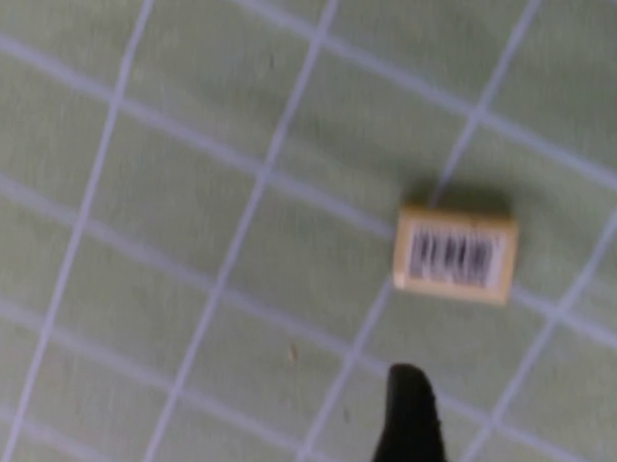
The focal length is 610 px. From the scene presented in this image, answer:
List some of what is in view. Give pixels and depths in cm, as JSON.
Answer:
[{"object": "eraser", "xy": [454, 252], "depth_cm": 19.5}]

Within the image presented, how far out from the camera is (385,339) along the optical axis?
20.7 centimetres

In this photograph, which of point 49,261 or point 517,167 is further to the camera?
point 49,261

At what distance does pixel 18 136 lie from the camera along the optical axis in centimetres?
20.6

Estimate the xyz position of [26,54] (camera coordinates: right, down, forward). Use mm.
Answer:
(-90, -56, 198)

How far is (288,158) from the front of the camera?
0.195 metres

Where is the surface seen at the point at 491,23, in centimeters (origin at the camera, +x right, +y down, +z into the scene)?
(5.2, -5.9, 17.7)

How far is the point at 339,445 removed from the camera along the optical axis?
0.222 meters

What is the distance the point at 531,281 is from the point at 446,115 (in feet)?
0.195

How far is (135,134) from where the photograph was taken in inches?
7.88

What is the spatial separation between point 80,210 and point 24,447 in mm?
104

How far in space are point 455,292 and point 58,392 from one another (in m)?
0.153

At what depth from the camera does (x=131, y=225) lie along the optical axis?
0.208 m

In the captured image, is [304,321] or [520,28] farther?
[304,321]

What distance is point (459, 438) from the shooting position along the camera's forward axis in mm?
214

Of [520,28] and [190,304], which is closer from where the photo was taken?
[520,28]

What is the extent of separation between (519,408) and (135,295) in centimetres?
13.7

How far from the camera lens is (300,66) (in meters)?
0.188
